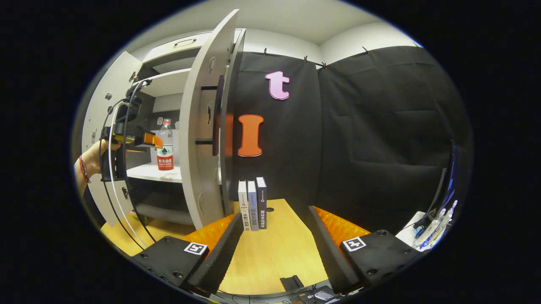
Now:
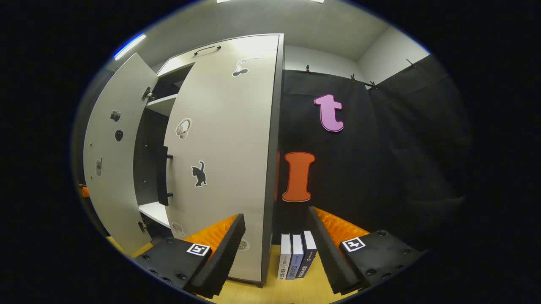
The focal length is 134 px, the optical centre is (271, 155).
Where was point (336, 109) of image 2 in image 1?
[284, 83]
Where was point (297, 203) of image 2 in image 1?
[250, 157]
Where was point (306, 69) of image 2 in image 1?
[263, 51]
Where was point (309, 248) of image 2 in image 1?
[260, 187]
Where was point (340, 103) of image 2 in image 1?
[288, 78]
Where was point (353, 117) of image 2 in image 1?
[299, 89]
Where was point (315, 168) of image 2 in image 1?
[264, 127]
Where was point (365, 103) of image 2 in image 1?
[311, 79]
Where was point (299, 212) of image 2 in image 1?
[253, 166]
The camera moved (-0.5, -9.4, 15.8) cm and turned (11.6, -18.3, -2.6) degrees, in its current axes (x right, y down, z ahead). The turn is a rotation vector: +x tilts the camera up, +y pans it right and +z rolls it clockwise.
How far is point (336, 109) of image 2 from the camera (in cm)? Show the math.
Same point in image 1: (284, 83)
Lens distortion: too large to triangulate
Depth by eye ≈ 71.3 cm
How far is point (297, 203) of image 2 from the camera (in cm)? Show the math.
Same point in image 1: (250, 157)
Lens distortion: too large to triangulate
Depth by eye ≈ 65.4 cm
